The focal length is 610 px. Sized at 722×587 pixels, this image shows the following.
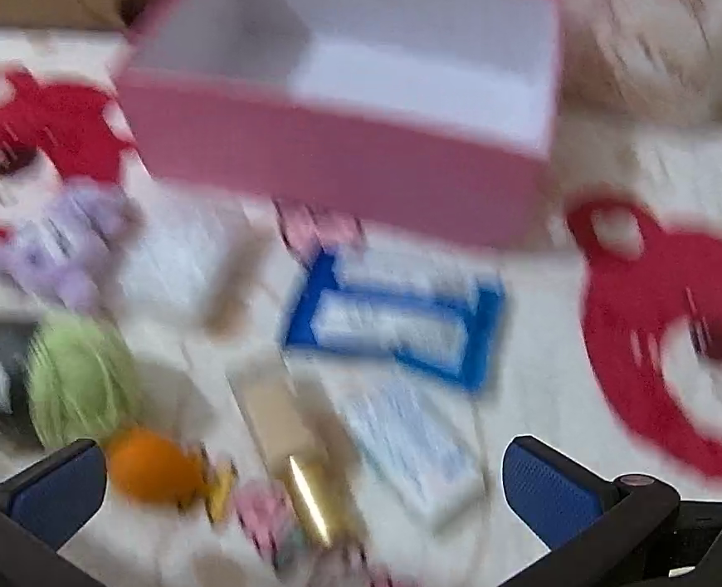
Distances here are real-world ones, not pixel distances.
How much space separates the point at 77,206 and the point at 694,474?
0.449 metres

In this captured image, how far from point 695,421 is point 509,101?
30.5 centimetres

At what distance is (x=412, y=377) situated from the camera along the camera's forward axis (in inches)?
14.80

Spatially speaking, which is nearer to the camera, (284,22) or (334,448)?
(334,448)

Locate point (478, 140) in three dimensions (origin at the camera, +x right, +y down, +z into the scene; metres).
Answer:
(0.067, -0.086, 0.340)

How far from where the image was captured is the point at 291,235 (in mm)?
437

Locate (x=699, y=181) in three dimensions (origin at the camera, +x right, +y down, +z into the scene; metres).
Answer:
(0.292, -0.096, 0.473)

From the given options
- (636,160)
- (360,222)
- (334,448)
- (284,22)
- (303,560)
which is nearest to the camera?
(303,560)

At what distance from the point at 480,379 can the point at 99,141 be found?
0.360m

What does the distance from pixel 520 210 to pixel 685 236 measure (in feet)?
0.543

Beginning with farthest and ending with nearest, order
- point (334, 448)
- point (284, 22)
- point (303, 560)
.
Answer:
1. point (284, 22)
2. point (334, 448)
3. point (303, 560)

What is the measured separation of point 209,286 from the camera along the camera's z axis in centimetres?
38.4

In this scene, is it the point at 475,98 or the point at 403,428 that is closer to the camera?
the point at 403,428

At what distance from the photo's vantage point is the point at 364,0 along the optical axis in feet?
1.643

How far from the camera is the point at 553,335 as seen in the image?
0.394m

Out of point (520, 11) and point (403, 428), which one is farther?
point (520, 11)

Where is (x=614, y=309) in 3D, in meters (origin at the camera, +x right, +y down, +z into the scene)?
(0.174, 0.010, 0.404)

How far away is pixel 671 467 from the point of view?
0.343 metres

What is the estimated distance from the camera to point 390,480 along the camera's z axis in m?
0.327

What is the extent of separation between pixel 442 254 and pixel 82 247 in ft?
0.804

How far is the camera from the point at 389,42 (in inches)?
21.00

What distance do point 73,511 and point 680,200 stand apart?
49.2 cm

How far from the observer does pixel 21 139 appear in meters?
0.480
